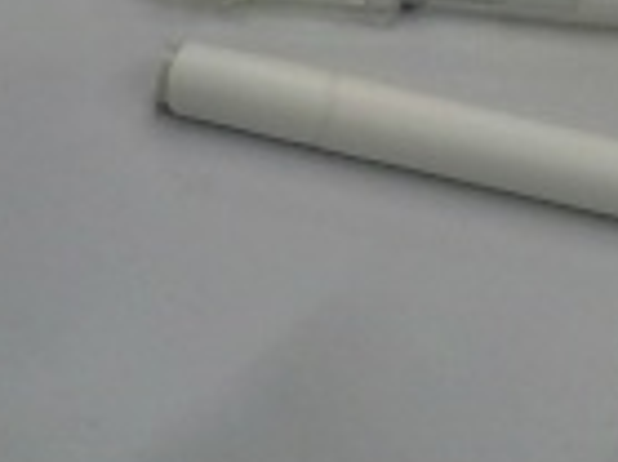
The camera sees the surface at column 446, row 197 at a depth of 0.173 m.
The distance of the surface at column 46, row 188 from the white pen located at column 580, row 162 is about 0.087 m.
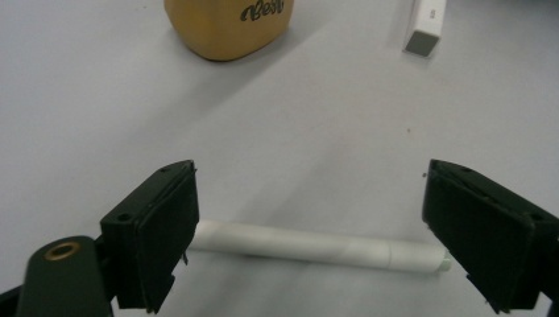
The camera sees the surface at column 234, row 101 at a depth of 0.174 m.
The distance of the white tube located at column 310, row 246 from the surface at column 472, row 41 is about 0.211 m.
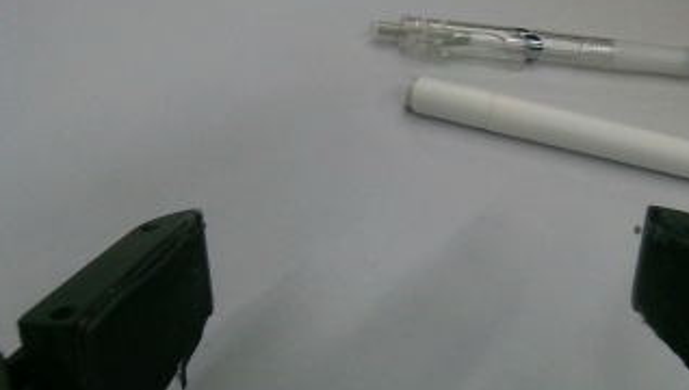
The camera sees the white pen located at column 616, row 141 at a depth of 0.150 m.
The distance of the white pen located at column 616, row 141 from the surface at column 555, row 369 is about 0.079 m.
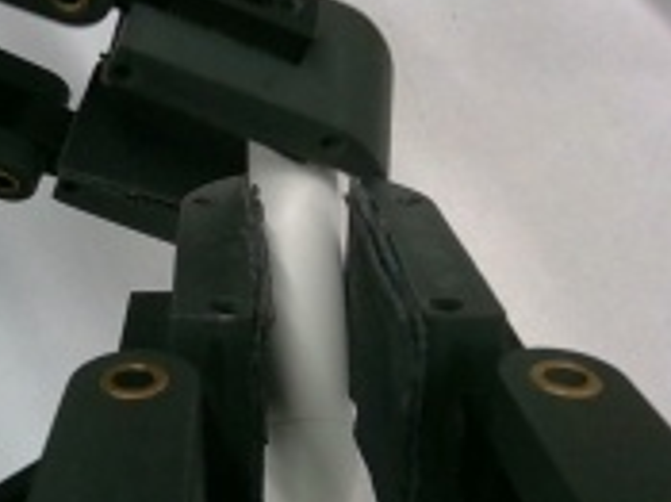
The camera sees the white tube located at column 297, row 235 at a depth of 0.095 m.
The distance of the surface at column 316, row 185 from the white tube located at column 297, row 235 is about 0.007 m.
